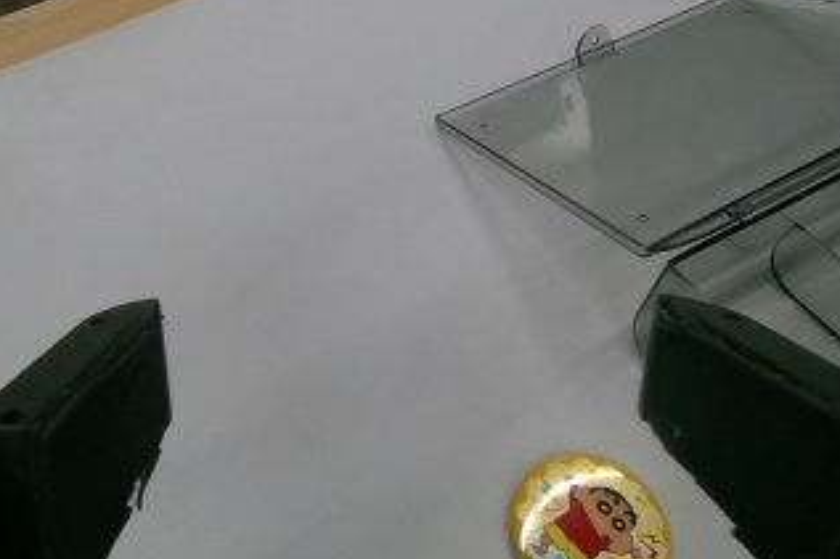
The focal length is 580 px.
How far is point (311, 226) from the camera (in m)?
0.238
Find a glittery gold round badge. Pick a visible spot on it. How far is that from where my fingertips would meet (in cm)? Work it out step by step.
Where the fingertips would meet: at (391, 329), depth ≈ 11.4 cm
Glittery gold round badge: at (589, 525), depth ≈ 16.4 cm
Forward = object depth - fingertip depth = 16.4 - 11.4 = 5.0 cm
Right of the fingertips ≈ 6.1 cm
Down from the fingertips ≈ 6.0 cm
Total distance = √(forward² + right² + down²) = √(5.0² + 6.1² + 6.0²) = 9.9 cm
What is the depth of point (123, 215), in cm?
25.1
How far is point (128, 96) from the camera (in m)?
0.293
